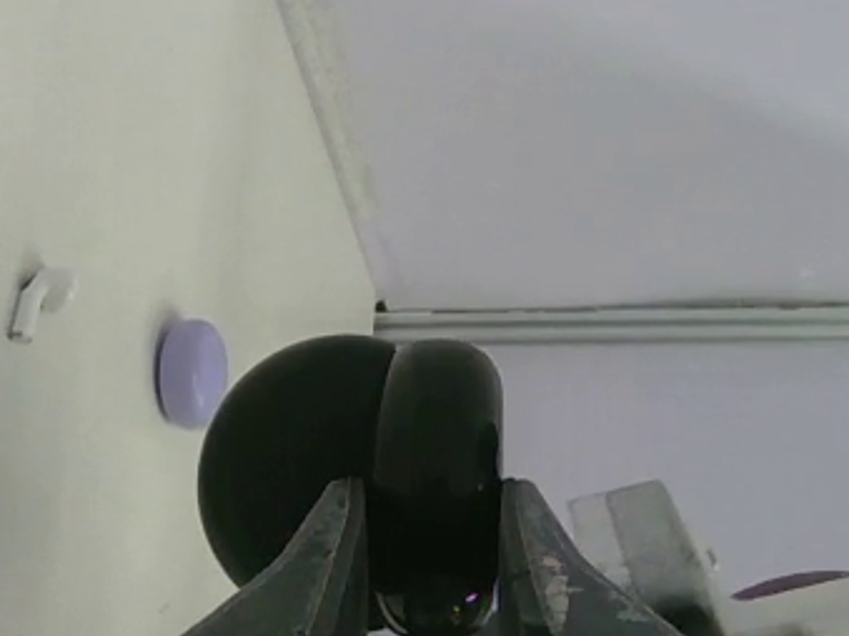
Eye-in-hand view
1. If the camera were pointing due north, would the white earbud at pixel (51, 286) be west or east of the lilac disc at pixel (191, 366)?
west
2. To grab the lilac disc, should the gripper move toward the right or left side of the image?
left
